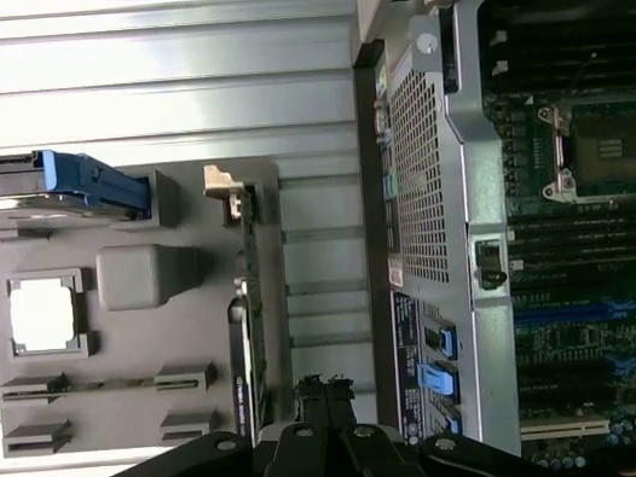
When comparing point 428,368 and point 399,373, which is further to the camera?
point 399,373

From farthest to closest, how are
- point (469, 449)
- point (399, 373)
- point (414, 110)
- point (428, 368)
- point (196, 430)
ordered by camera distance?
1. point (399, 373)
2. point (196, 430)
3. point (414, 110)
4. point (428, 368)
5. point (469, 449)

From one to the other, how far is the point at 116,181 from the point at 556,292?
303 millimetres

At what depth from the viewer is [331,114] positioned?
0.36m

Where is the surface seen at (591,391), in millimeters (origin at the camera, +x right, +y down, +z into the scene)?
(199, 112, 347)

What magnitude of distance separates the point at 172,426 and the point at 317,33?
30.3cm

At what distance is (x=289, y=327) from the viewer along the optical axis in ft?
1.16

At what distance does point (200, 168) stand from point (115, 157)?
0.07m

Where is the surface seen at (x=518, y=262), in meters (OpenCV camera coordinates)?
(0.135, 0.017, 0.326)

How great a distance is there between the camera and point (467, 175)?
0.19 metres

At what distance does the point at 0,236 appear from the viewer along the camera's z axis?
0.992ft

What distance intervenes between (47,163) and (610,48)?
0.37 m

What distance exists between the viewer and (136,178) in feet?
0.99

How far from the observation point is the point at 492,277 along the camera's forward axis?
0.19 meters

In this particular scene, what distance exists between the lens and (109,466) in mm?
345

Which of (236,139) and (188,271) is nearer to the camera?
(188,271)

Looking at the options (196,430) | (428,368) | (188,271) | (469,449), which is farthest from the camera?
(196,430)

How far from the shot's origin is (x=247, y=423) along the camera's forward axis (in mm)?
274

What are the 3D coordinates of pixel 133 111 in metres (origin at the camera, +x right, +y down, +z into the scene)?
(-0.137, -0.094, 0.351)

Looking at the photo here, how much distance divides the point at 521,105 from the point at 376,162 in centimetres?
11.1

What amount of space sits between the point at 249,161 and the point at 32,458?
0.28 metres

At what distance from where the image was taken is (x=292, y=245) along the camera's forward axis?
0.35 m
